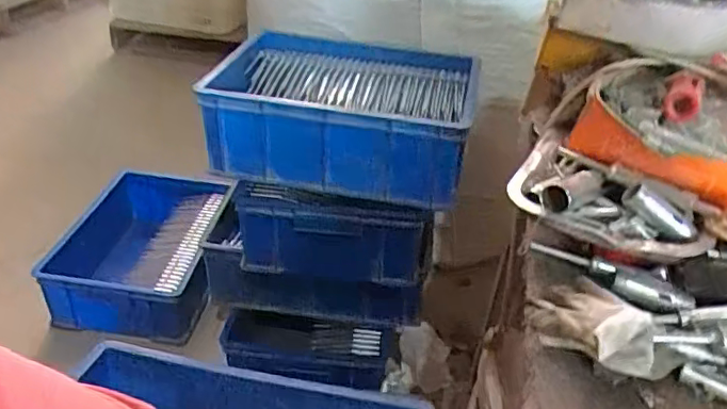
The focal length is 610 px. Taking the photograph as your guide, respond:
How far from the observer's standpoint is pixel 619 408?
1.494ft

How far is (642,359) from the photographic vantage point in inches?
18.24

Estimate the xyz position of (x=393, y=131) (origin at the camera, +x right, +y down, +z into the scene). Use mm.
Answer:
(42, -100, 834)

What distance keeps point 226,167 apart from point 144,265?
58.7 cm

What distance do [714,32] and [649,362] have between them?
14.55 inches

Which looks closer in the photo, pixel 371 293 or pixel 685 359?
pixel 685 359

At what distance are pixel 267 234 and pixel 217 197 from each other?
1.756 ft

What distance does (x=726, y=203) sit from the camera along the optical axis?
0.54 metres

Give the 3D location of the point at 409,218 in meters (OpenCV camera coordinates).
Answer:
(0.069, 0.021, 0.903)

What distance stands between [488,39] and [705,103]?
583mm

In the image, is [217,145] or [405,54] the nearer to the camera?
[217,145]

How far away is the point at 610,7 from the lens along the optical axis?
658 millimetres

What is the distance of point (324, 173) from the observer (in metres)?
0.89

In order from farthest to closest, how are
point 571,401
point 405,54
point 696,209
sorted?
point 405,54
point 696,209
point 571,401

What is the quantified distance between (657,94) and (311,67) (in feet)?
1.94

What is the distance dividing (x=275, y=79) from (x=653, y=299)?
772mm

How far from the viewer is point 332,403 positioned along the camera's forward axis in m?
0.69

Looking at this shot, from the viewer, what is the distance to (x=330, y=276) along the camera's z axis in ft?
3.21

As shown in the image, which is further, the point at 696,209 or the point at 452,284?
the point at 452,284

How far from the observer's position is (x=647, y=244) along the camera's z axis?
20.92 inches

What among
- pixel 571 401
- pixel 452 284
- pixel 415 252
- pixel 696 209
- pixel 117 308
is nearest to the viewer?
pixel 571 401

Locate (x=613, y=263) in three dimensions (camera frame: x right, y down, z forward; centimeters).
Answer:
(24.1, 5.7, 58.4)

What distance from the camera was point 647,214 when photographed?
54.3 cm
